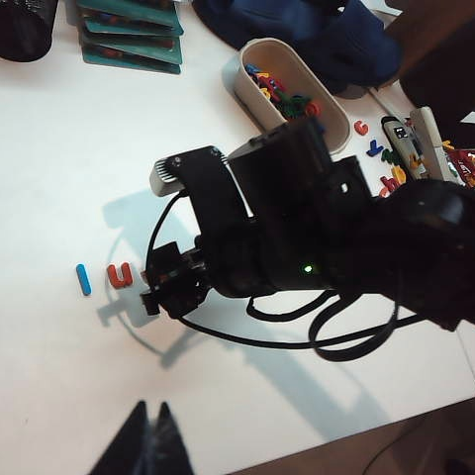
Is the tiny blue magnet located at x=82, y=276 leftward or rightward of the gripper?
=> left
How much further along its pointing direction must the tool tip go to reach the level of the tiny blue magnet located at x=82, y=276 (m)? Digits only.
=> 0.298
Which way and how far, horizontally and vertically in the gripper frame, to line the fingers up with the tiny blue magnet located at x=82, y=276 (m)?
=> left: 0.103; down: 0.164
